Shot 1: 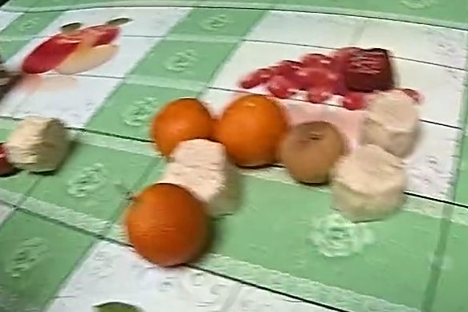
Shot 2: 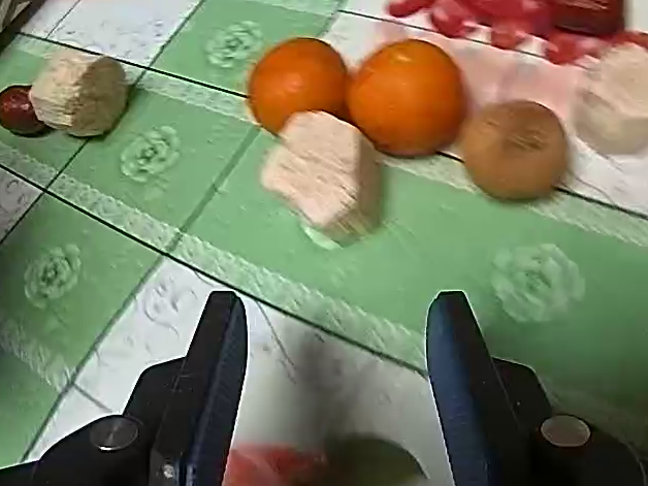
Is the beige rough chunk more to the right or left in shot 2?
left
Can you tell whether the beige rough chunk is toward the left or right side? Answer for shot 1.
right
